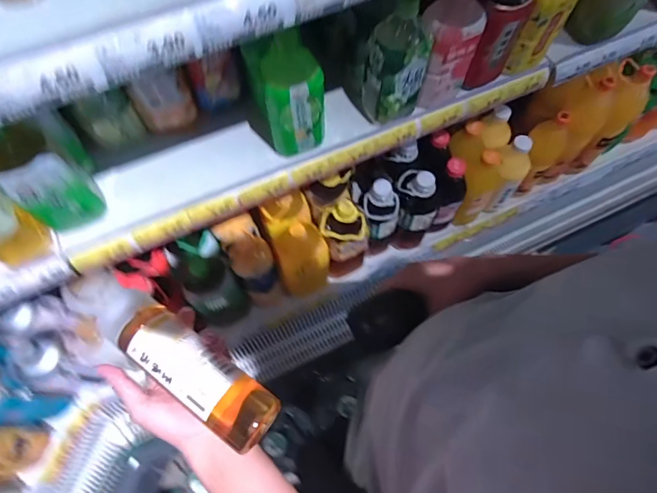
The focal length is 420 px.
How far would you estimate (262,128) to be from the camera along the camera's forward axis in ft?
2.583

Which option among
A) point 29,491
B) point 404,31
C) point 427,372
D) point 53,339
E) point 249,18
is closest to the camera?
point 427,372

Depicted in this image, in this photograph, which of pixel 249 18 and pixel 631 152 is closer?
pixel 249 18

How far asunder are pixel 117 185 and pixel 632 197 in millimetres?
1478

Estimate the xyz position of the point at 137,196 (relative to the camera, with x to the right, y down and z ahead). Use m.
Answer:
(-0.338, -0.088, 0.739)

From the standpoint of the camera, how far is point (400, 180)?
96.1cm

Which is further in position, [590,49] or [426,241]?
[426,241]

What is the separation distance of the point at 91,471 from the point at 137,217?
742 mm

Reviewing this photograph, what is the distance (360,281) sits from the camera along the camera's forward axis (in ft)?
3.535

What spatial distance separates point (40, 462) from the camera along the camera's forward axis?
0.955 metres

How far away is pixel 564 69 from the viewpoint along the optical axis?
2.785ft

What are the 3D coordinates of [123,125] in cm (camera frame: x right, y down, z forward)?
(-33.8, -19.9, 68.6)

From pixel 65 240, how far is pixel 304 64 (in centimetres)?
47.8

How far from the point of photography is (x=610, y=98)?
93.2 centimetres

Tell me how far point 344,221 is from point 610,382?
2.137ft

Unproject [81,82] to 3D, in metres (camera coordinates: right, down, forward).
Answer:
(-0.236, -0.156, 0.398)

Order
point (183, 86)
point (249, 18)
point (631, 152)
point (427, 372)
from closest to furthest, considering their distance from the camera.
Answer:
point (427, 372), point (249, 18), point (183, 86), point (631, 152)

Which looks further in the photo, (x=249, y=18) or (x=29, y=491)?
(x=29, y=491)

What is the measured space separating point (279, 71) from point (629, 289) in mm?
486

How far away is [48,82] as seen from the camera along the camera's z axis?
387 mm

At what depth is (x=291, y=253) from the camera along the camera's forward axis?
853mm

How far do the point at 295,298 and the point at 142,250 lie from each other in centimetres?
45.8

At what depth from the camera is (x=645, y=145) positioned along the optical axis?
51.88 inches
